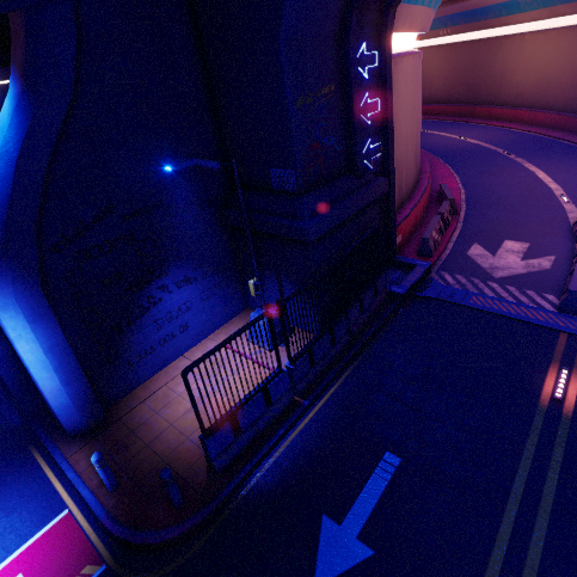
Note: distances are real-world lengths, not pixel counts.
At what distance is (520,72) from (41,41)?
40048 millimetres

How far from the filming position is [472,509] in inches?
299

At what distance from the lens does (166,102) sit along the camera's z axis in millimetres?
9889

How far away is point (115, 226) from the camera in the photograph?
9.82 m

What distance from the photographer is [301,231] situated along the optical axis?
1009cm

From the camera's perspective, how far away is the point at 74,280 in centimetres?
946

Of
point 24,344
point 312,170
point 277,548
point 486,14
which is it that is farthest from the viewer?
point 486,14

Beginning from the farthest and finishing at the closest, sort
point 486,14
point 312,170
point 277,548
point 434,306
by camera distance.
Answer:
point 486,14, point 434,306, point 312,170, point 277,548

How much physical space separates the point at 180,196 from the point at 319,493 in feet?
27.2

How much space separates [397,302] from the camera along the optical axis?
13.2 m

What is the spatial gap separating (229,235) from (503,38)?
37.8 meters

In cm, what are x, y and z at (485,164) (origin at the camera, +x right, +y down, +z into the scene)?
(1379, -876, 2547)

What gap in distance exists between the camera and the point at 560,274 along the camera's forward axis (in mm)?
13413

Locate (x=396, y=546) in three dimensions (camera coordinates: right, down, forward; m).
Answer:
(1.96, 4.59, 7.32)

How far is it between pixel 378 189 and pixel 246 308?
6.33 metres

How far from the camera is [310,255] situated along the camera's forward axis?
423 inches

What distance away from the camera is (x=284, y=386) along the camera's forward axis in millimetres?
9917

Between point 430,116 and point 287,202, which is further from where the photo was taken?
point 430,116

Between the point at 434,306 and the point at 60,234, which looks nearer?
the point at 60,234

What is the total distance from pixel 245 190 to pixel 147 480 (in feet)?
26.3

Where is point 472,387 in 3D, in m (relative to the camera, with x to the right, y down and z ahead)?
(4.73, 2.48, 9.93)

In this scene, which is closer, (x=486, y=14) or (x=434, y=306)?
(x=434, y=306)

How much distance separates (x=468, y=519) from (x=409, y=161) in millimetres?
14395
